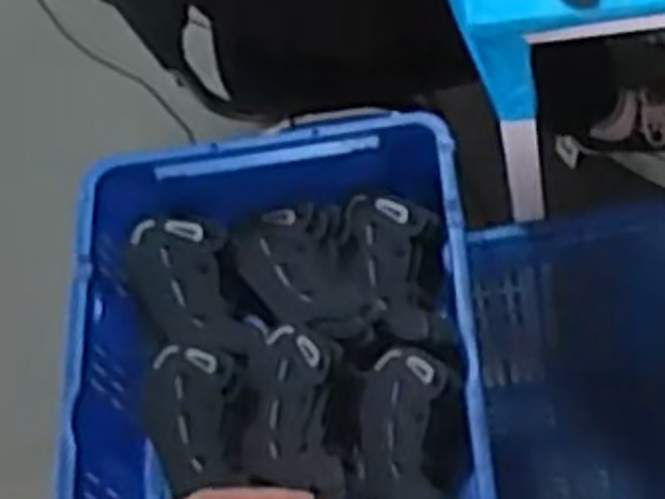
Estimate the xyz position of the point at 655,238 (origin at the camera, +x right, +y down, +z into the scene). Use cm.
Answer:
(43.5, -1.6, 147.7)

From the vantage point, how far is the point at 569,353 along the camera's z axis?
164.5 centimetres

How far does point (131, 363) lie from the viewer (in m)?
1.387

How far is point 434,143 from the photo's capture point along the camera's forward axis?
1.350 m

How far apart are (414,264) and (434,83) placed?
0.400 metres

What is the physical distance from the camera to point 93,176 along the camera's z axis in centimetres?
142.5

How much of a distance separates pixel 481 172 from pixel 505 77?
0.488 m

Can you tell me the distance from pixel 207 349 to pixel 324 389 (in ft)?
0.507

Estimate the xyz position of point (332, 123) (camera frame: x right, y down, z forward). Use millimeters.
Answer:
(4, -154, 1428)

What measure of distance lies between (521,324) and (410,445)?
451 millimetres

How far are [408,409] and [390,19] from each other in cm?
61.7

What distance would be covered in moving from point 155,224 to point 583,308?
59.7 centimetres

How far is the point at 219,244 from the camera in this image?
4.673 ft

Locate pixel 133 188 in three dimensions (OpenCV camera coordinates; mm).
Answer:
(-234, -72, 1445)

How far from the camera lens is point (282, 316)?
4.466 ft

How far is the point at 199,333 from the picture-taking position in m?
1.379

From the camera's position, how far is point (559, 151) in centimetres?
196.5

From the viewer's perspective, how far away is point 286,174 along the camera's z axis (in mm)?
1423
